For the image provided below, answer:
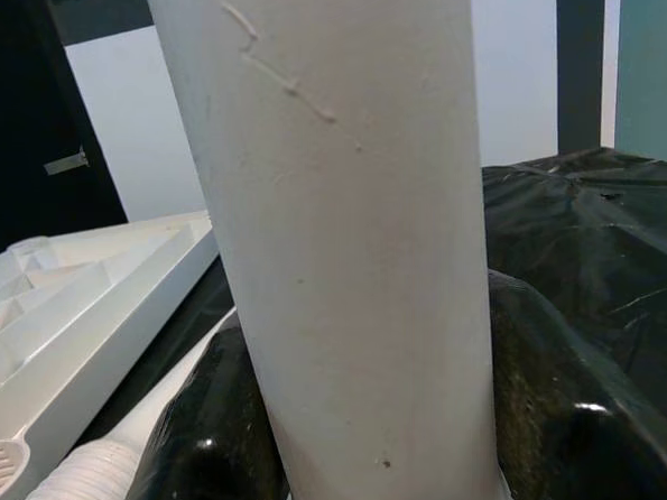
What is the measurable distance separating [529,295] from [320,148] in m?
0.042

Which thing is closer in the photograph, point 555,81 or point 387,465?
point 387,465

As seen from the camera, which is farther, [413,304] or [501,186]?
[501,186]

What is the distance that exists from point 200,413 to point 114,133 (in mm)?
886

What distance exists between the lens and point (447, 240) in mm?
57

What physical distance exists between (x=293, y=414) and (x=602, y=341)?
0.690ft

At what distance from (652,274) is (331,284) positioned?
11.98 inches

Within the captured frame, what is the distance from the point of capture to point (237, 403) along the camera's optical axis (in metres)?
0.060

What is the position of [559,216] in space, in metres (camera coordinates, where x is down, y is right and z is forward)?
(-0.031, 0.204, 0.413)

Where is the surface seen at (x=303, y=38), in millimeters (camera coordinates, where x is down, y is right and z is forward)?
(-24, -3, 50)

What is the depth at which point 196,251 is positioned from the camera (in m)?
0.420

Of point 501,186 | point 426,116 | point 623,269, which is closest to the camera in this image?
point 426,116

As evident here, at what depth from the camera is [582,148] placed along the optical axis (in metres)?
0.728

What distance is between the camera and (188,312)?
0.356 meters

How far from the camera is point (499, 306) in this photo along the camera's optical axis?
7.0cm

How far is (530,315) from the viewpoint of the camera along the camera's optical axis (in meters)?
0.066

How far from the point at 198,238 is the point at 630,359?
397 millimetres

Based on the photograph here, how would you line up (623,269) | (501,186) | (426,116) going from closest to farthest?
(426,116), (623,269), (501,186)

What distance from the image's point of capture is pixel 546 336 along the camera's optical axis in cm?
6.2

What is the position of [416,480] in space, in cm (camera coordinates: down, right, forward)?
(3.2, 1.1, 6.3)

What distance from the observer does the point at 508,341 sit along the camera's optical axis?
6.5 cm

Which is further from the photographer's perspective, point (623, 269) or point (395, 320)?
point (623, 269)

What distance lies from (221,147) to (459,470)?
2.16 inches
